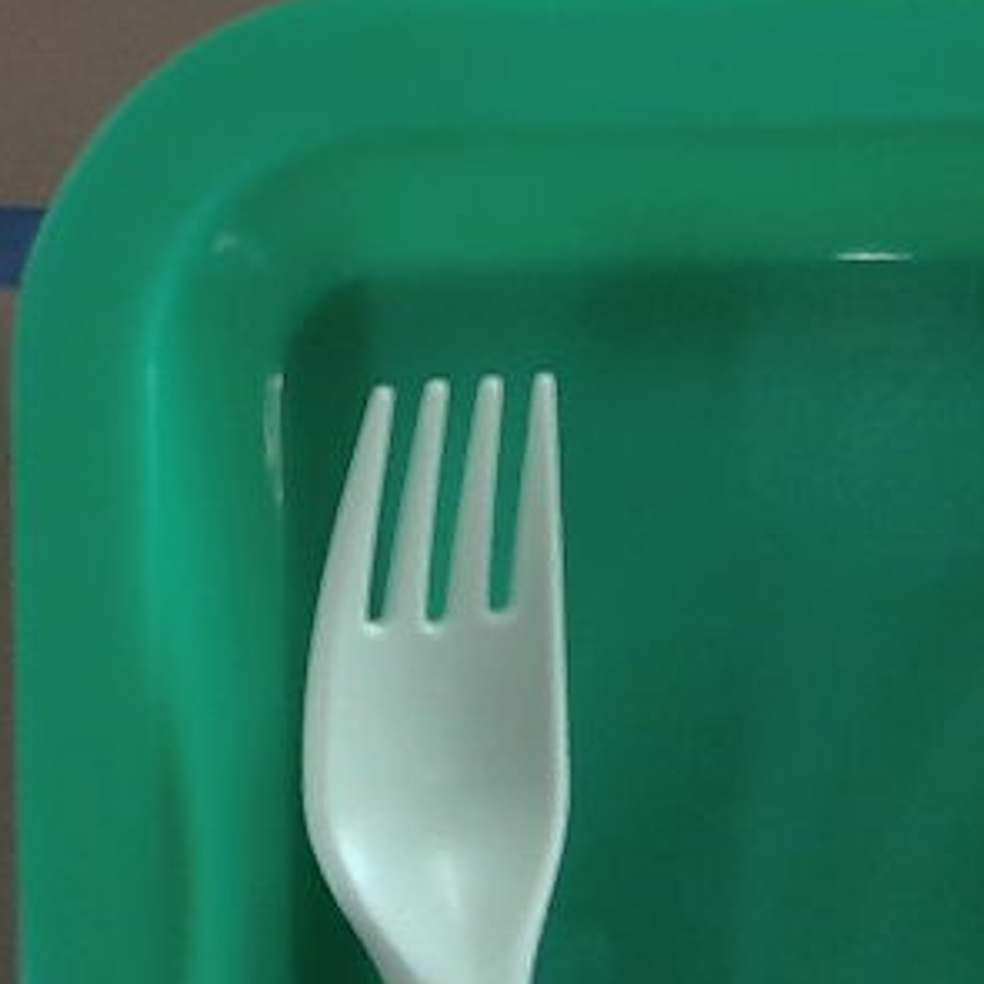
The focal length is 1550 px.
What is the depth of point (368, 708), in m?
0.146
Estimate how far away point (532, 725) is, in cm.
14.6
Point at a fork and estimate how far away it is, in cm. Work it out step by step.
Pixel: (441, 735)
Endpoints: (305, 787), (568, 787)
Apparent size = 568 - 305 = 263 px
True size ≈ 2.5 cm
Depth = focal length × true size / apparent size = 1550 × 2.5 / 263 = 14.7 cm
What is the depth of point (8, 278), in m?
0.182
